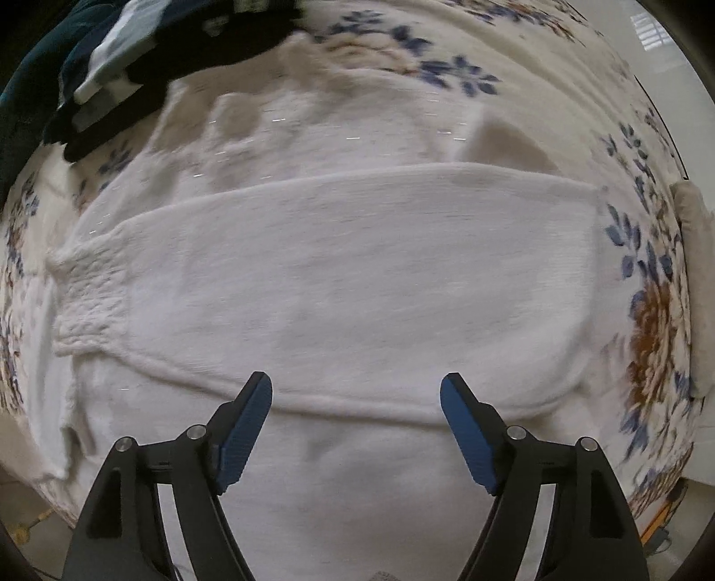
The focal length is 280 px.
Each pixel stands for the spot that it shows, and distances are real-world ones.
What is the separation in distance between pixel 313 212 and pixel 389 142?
75 millimetres

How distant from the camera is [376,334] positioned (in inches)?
6.29

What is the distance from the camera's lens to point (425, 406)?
0.15m

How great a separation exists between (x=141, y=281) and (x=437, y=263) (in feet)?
0.69

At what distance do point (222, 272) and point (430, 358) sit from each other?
140 mm

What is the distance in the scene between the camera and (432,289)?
0.523 ft

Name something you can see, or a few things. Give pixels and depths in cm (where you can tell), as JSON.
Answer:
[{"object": "white sweater", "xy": [340, 483], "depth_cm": 15.9}, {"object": "dark garment", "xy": [112, 98]}, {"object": "floral blanket", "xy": [648, 322]}]

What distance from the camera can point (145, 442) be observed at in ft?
0.53

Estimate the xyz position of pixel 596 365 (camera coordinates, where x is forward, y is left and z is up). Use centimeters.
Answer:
(15.8, -18.3, -4.9)

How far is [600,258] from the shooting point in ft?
0.49

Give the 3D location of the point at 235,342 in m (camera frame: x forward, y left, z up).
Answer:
(0.161, 0.079, -0.024)

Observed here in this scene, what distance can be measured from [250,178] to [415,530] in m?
0.28

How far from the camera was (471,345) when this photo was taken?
0.16m

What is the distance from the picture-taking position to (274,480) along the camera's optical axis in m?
0.16

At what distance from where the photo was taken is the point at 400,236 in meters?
0.16
